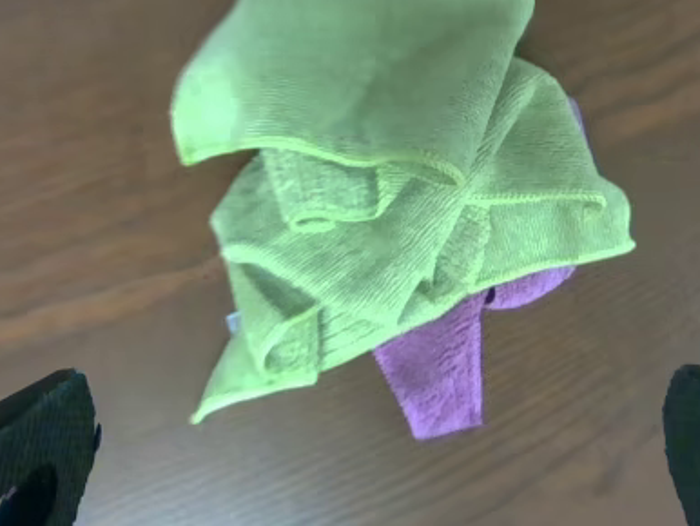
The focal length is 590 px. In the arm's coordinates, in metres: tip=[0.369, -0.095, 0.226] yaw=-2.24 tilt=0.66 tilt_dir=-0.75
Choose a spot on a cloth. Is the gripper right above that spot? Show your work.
Cloth: at (421, 191)
Where the gripper would land: (346, 356)
Error right in the image ≈ 0.032 m
Error up in the image ≈ 0.076 m
Image right, in the arm's axes = (cos(yaw), sin(yaw)) = (cos(-2.24), sin(-2.24)) = (-0.620, -0.784)
Image up, in the arm's axes = (-sin(yaw), cos(yaw)) = (0.784, -0.620)
Move = error right · image right + error up · image up = 0.032 · (-0.620, -0.784) + 0.076 · (0.784, -0.620) = (0.040, -0.072) m
Target = tip + move = (0.369, -0.095) + (0.040, -0.072) = (0.409, -0.167) m
Length of the move = √(0.040² + (-0.072)²) = 0.082 m
Lined up (within 0.02 m)? 0.082 ≥ 0.02, so no
